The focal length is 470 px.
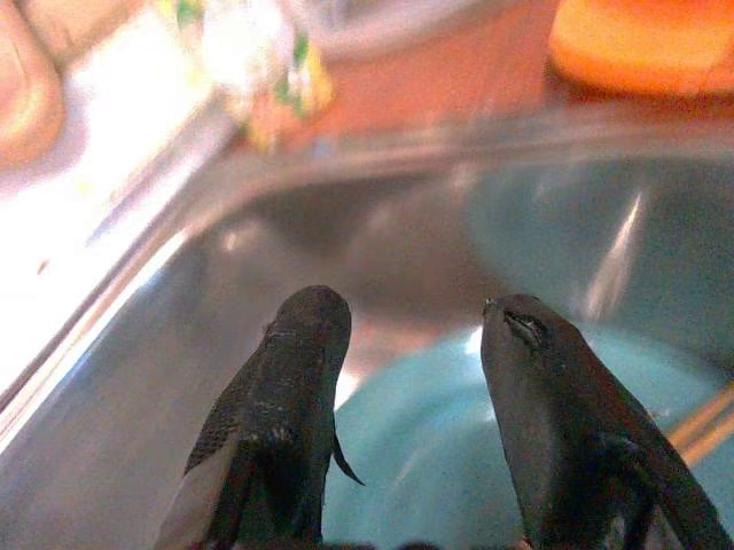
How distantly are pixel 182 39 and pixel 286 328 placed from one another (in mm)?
298

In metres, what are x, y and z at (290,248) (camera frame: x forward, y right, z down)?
(0.327, -0.056, -0.018)

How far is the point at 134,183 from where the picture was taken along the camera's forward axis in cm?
38.2

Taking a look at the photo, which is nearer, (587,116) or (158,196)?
(587,116)

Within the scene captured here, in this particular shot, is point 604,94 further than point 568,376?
Yes

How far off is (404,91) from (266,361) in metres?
0.284

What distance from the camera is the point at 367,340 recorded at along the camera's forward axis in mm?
356

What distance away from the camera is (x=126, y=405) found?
0.304 meters

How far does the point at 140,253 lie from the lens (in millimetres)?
348

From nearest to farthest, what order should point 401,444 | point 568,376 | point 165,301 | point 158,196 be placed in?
point 568,376, point 401,444, point 165,301, point 158,196

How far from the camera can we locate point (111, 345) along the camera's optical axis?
298mm

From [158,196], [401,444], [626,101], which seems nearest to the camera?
[626,101]

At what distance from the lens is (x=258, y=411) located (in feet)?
0.201

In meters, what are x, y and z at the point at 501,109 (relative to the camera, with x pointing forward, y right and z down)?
(0.240, 0.069, -0.086)

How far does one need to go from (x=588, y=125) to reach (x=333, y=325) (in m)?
0.158

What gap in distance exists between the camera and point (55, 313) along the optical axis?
32.5 cm

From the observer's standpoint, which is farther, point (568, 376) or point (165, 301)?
point (165, 301)

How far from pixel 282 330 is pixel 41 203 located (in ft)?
1.173

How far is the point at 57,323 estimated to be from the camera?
0.320 metres

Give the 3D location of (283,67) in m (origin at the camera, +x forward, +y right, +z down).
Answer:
(0.325, -0.061, -0.147)

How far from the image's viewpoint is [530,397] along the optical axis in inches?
2.90

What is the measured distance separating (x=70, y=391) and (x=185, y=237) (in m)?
0.119

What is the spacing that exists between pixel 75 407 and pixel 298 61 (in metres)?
0.275
